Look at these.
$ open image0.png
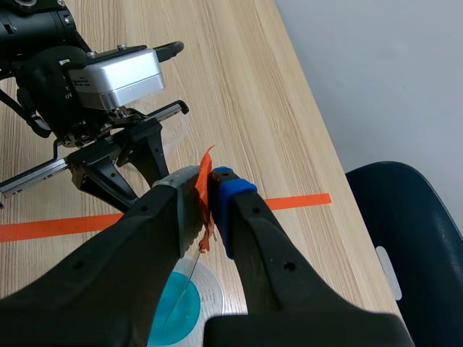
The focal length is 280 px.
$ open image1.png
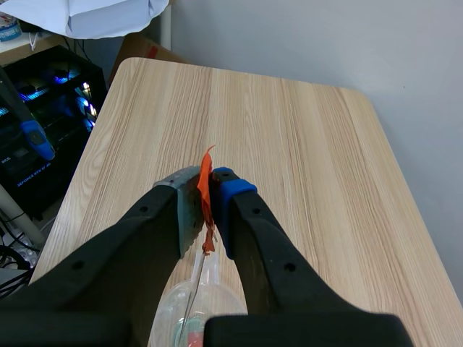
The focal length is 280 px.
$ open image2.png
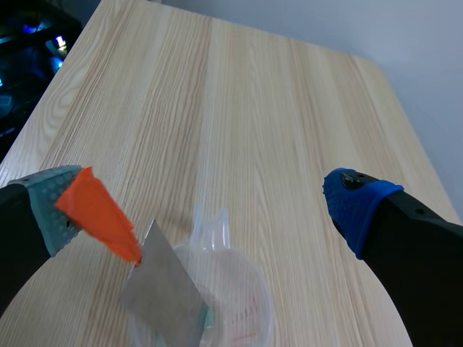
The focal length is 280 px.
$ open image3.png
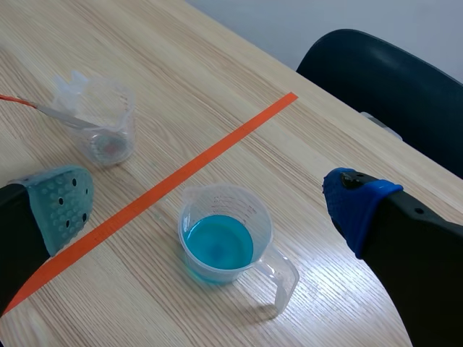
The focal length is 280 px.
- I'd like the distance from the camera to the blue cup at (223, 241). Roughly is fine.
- 341 millimetres.
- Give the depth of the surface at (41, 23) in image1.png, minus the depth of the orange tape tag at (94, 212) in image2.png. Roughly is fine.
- 513 millimetres.
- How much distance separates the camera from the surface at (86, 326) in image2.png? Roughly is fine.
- 234 millimetres.
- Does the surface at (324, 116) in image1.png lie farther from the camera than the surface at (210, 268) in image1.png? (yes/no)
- Yes.
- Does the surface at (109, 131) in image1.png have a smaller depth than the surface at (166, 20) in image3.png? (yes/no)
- Yes.
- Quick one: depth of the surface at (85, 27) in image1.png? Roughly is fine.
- 650 millimetres.
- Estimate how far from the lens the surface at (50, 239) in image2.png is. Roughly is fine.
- 89 millimetres.
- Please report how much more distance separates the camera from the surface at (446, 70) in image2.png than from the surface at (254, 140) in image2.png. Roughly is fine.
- 163 millimetres.
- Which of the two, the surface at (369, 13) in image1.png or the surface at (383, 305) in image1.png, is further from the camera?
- The surface at (369, 13) in image1.png.
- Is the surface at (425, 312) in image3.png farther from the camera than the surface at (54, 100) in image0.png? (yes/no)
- No.
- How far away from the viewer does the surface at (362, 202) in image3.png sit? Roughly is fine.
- 90 millimetres.
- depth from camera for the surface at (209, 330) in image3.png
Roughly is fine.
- 301 millimetres.
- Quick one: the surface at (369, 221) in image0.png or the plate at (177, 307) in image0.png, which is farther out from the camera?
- The surface at (369, 221) in image0.png.
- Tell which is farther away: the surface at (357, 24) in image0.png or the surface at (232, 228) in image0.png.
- The surface at (357, 24) in image0.png.
